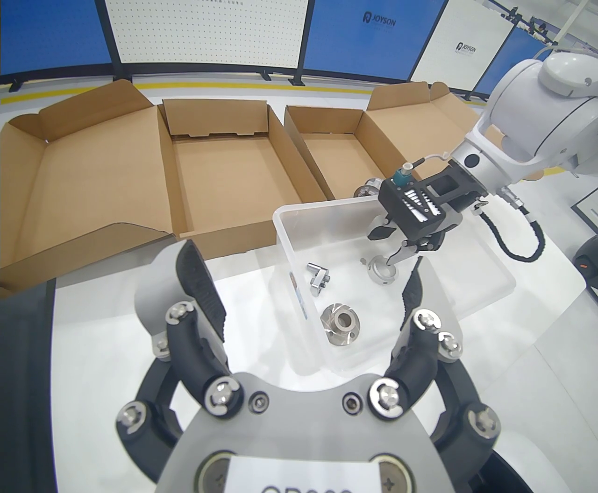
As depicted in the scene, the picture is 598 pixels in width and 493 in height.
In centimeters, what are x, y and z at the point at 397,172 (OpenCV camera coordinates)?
(10.1, -7.7, 22.2)

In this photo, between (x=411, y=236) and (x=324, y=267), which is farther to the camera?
(x=324, y=267)

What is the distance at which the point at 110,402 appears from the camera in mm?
225

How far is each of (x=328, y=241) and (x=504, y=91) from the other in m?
0.279

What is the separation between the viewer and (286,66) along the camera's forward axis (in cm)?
180.6

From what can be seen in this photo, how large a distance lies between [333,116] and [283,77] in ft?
6.049

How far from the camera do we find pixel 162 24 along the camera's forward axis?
1.343 metres

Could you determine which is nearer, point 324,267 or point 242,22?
point 324,267

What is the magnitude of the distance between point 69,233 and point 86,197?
2.28 inches

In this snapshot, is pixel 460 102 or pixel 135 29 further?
pixel 135 29

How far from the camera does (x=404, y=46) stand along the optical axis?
186.0 cm

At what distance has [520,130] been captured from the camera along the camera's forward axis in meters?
0.211

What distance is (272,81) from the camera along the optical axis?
1.902 m

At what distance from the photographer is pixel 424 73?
2.166m

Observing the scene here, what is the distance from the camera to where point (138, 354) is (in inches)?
10.04

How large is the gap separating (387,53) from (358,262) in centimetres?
241.4

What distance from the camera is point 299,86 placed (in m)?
1.907

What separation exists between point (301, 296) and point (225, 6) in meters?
2.065

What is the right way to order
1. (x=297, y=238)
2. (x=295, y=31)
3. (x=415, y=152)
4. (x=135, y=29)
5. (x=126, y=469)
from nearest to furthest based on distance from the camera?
1. (x=126, y=469)
2. (x=297, y=238)
3. (x=415, y=152)
4. (x=135, y=29)
5. (x=295, y=31)

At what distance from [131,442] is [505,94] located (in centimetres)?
36.8

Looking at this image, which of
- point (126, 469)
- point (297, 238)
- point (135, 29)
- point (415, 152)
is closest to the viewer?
point (126, 469)

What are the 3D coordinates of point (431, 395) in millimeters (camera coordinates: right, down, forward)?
(177, 193, 281)

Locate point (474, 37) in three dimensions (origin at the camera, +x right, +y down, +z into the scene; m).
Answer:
(1.725, -2.052, 1.923)
